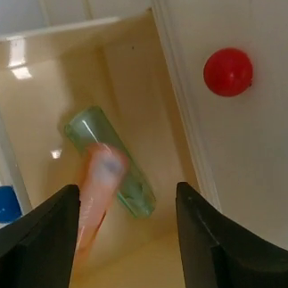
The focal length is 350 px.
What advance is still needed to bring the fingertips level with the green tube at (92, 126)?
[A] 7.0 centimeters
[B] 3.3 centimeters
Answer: [A]
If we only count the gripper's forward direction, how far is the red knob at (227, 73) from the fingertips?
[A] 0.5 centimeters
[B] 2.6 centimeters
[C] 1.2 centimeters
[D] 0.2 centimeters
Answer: [B]
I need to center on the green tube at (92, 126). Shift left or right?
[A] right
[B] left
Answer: [B]
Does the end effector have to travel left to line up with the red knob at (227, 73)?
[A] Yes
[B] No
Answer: [B]
